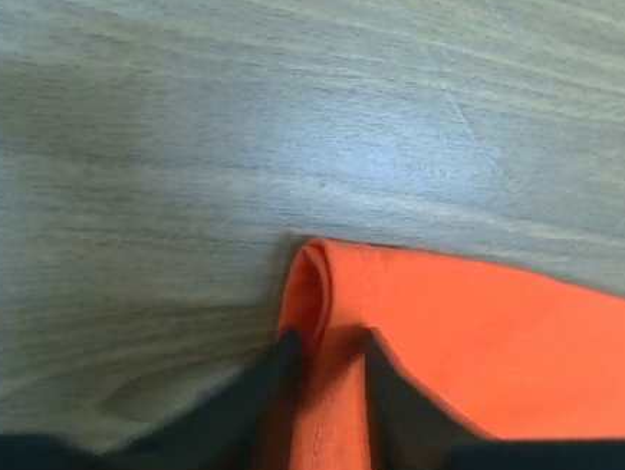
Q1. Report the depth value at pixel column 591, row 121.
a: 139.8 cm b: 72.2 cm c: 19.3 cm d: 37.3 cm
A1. c: 19.3 cm

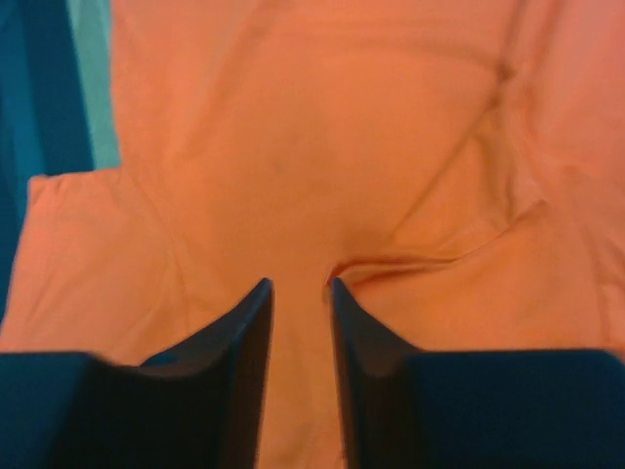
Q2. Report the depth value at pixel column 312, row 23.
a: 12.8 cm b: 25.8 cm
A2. b: 25.8 cm

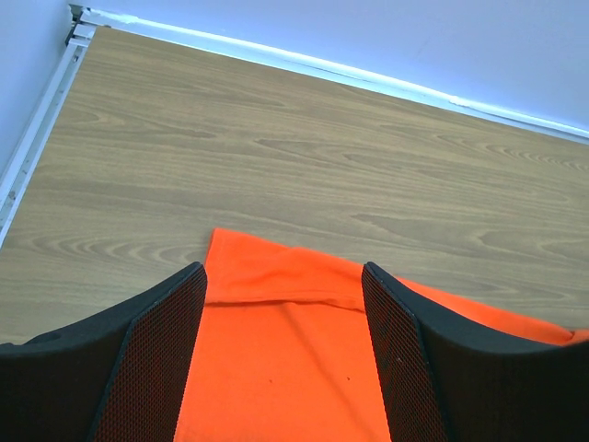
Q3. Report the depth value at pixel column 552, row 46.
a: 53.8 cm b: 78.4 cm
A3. a: 53.8 cm

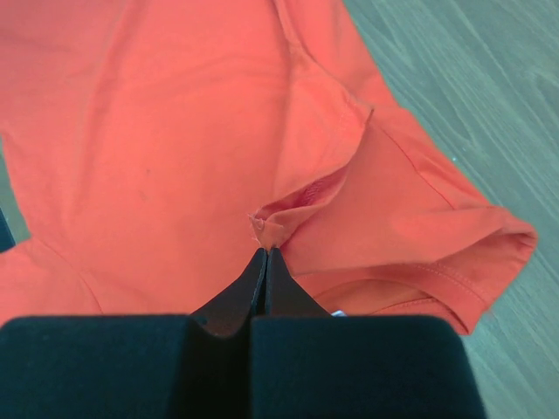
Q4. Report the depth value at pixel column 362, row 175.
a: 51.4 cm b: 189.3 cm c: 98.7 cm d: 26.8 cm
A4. d: 26.8 cm

